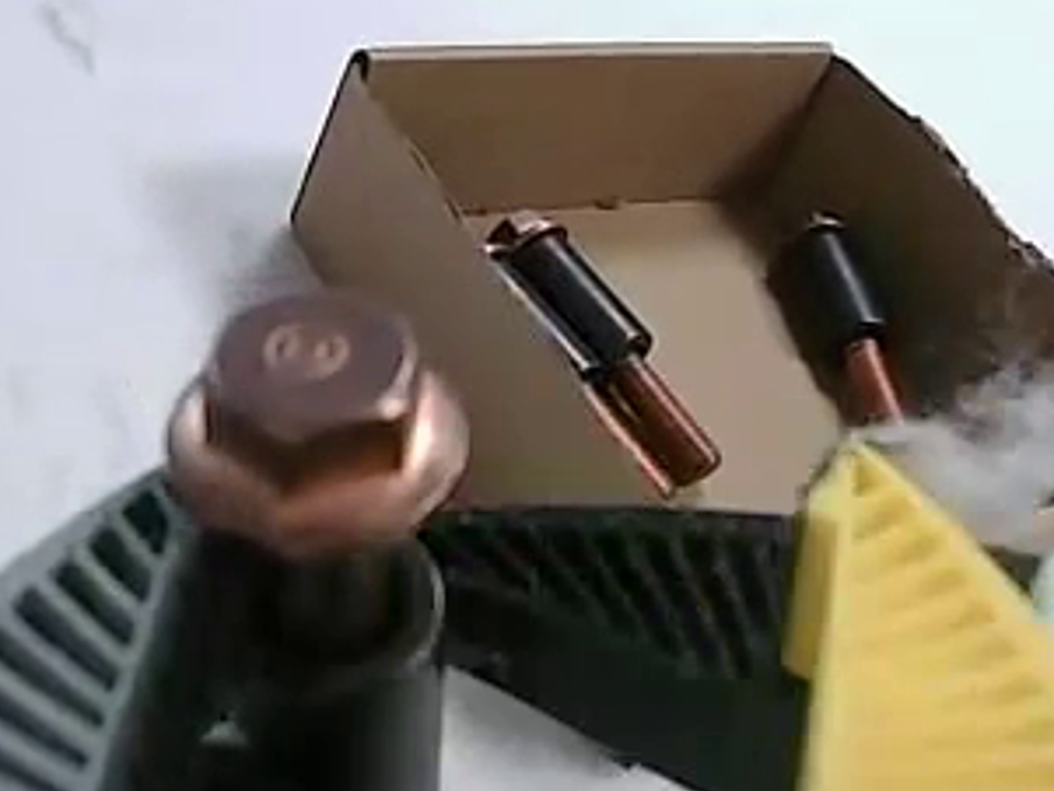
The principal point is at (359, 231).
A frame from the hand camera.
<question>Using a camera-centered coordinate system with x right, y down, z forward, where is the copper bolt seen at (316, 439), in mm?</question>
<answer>-3, 15, 110</answer>
